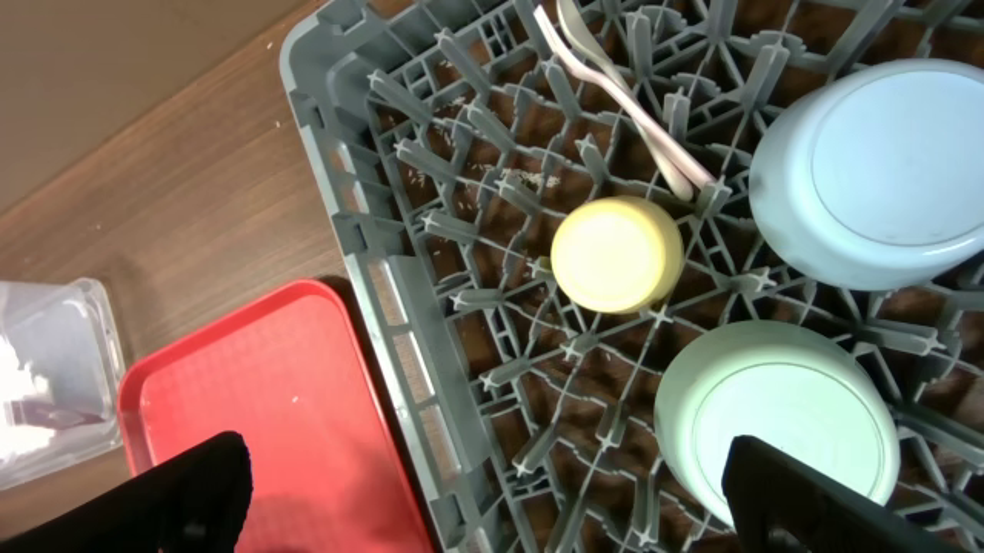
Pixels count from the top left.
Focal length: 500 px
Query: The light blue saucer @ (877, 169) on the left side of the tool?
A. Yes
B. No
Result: B
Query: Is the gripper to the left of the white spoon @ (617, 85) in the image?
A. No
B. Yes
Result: B
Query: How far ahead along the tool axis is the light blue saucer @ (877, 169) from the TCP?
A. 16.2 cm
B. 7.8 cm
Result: A
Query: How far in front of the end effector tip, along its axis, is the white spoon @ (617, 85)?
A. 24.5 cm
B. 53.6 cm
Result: A
